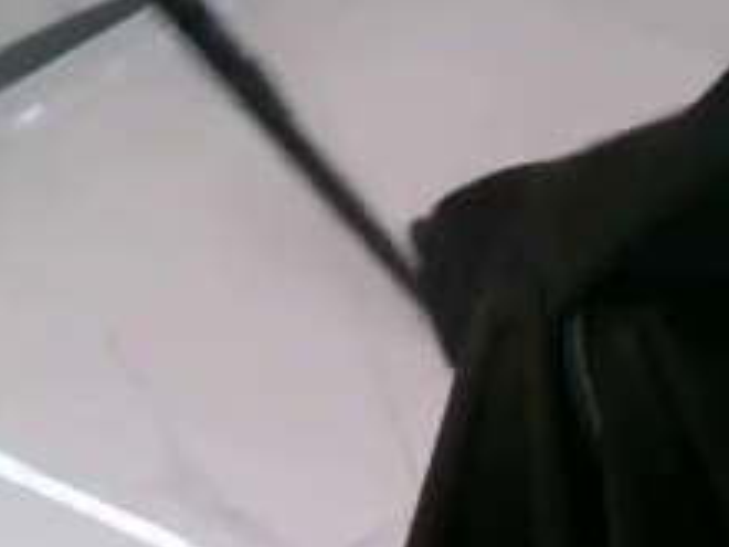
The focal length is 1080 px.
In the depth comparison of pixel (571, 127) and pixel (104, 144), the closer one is pixel (571, 127).
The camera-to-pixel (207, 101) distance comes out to 5.1 feet.
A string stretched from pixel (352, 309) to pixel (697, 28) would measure 1.7 feet.
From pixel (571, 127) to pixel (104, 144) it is 2.2 feet.
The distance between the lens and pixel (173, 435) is 4.3 feet.
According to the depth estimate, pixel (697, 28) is 4.2 feet from the camera.
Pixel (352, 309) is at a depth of 4.2 feet.
